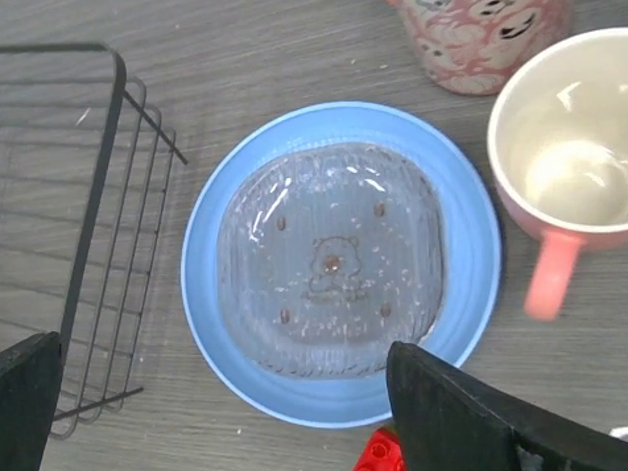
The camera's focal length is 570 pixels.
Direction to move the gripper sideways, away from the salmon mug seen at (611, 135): left.
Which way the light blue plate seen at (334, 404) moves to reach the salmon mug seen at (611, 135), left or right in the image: right.
